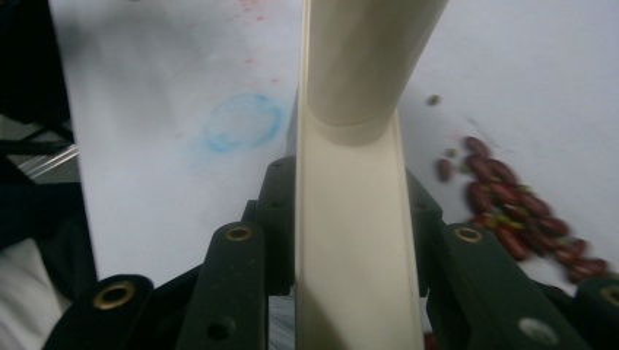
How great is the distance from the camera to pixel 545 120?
0.156 meters

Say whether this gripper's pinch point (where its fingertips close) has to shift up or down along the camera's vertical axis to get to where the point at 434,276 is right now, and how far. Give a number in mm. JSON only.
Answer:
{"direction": "down", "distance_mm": 17}

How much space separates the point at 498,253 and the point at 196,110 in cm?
18.9

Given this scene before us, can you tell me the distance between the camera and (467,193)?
0.480 ft

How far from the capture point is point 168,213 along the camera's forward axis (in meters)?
0.172

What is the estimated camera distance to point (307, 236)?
0.250ft

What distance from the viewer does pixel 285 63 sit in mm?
211

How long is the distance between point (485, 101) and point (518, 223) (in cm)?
6.9

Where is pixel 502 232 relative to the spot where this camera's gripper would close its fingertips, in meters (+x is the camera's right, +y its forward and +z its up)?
(0.073, 0.020, -0.018)

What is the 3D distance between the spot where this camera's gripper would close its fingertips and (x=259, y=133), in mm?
89

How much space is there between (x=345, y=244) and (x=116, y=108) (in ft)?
0.705

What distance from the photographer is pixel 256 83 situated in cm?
20.7

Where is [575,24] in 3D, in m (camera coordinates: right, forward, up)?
(0.153, 0.181, 0.087)

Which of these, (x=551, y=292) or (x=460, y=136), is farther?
(x=460, y=136)

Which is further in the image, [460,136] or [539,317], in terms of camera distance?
[460,136]

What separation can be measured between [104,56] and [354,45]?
10.56 inches

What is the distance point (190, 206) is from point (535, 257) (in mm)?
163

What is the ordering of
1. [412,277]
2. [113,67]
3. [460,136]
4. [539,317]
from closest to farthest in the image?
[539,317] → [412,277] → [460,136] → [113,67]

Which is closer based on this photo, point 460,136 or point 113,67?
point 460,136

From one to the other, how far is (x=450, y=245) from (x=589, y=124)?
13.9 cm

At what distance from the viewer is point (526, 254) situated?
5.05 inches

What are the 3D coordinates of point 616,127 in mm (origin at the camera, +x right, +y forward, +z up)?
(144, 148, 22)

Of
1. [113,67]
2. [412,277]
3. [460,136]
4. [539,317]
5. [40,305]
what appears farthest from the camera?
[113,67]

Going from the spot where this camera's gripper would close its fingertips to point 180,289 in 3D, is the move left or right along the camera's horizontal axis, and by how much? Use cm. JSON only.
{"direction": "left", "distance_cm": 3.6}

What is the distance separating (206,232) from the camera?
0.162 meters

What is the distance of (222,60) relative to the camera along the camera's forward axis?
0.736ft

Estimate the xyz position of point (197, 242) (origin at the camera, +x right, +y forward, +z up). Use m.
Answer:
(-0.056, 0.161, -0.035)
